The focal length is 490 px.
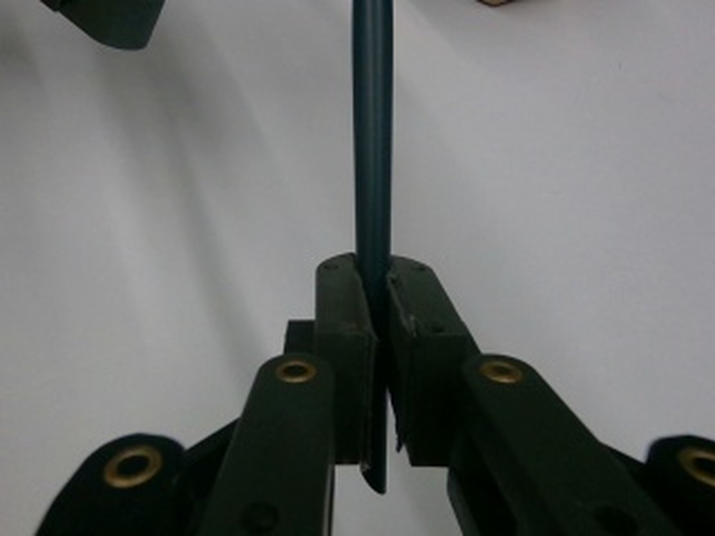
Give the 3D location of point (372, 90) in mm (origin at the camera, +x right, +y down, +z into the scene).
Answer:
(2, -28, 78)

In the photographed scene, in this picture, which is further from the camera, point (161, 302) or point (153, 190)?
point (153, 190)

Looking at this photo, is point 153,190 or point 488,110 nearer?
point 153,190

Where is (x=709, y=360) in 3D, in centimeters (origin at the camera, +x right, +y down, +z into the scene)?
(11.9, 3.2, 17.1)

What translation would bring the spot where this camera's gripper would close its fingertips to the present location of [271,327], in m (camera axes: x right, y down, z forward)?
(-0.031, 0.014, 0.050)

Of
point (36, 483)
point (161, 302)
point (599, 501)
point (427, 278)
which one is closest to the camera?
point (599, 501)

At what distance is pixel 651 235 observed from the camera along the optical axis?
19.6cm

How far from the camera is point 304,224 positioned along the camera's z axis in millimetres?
185

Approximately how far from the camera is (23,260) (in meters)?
0.17

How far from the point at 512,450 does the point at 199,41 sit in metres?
0.24

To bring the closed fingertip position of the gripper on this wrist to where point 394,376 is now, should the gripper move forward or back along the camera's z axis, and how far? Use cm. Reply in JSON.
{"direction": "back", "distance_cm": 3.0}

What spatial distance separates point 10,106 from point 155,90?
6.2 cm

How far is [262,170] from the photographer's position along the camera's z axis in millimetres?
196

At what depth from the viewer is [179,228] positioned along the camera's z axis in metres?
0.18

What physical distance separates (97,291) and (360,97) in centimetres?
12.9

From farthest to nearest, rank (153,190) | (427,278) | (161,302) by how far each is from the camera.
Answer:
(153,190) → (161,302) → (427,278)

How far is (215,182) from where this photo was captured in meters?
0.19

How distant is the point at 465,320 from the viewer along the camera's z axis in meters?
0.17

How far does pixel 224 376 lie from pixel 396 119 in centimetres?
13.3

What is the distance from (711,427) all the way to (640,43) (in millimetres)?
198

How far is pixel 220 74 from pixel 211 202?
74 millimetres

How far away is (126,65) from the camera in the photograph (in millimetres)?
220

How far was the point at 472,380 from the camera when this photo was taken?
69mm

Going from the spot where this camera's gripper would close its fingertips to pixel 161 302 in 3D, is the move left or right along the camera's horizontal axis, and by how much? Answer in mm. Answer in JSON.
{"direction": "left", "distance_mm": 70}

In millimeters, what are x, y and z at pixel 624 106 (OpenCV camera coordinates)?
(125, -76, 234)

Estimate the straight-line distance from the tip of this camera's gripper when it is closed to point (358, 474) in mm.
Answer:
59
